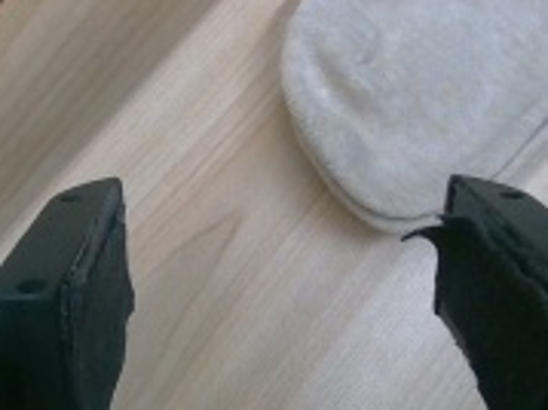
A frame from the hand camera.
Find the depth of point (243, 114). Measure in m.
0.188 metres
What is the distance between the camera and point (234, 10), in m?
0.193 metres
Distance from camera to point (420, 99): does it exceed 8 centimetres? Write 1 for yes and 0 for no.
1
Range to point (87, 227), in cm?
9.1 centimetres
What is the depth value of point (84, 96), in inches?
7.1 inches
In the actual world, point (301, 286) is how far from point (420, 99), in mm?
63 millimetres
